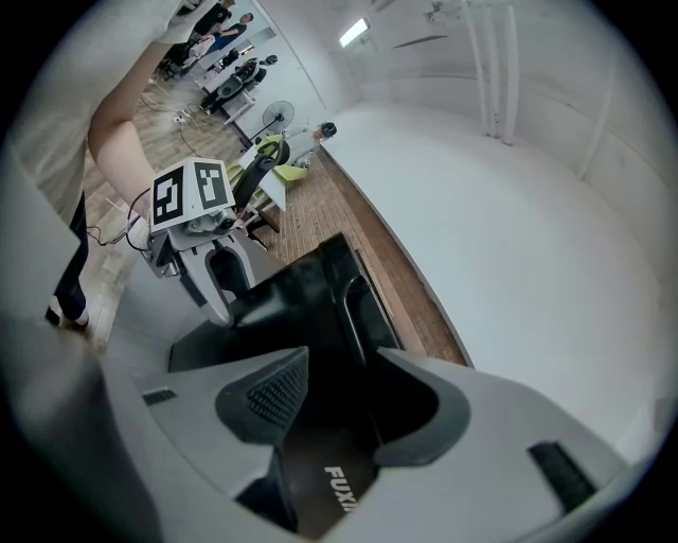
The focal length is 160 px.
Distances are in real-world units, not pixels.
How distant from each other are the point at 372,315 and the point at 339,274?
1.56 inches

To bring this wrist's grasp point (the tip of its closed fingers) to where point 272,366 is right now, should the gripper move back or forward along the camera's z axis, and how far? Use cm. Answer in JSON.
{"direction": "back", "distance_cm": 4.2}

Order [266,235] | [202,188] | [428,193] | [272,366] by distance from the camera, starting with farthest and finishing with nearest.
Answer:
1. [266,235]
2. [428,193]
3. [202,188]
4. [272,366]

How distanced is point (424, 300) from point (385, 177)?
0.949 m

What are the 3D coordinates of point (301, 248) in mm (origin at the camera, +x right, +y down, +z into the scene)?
(-356, -186, 1345)

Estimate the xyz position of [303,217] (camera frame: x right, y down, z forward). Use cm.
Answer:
(-39.9, -53.2, 155.8)

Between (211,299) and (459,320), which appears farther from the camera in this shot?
(459,320)

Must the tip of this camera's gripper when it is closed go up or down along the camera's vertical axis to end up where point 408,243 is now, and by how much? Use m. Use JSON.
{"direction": "up", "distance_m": 0.194}

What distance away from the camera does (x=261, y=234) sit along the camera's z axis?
5.894 ft

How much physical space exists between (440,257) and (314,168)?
2.183 m

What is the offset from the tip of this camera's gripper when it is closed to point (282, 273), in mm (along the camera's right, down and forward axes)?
(-50, -50, 38)

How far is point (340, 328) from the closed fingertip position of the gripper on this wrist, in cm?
1.3

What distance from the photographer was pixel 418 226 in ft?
2.664

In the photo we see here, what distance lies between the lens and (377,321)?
0.107 meters

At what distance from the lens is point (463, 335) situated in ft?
1.682

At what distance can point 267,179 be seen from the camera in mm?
1399

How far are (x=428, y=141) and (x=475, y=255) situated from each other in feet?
4.093

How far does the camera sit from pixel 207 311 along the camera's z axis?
15.0 centimetres

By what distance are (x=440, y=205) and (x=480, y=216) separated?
235mm

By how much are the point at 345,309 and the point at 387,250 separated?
0.932m

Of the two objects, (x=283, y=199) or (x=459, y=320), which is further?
(x=283, y=199)

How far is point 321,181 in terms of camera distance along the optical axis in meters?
1.769

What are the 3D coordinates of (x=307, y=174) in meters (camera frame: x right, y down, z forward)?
(-0.501, -1.368, 2.061)

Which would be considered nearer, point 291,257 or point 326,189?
point 291,257

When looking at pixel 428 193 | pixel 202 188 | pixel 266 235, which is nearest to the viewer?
pixel 202 188

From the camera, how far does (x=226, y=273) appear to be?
0.699 ft

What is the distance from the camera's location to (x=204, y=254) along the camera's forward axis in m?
0.157
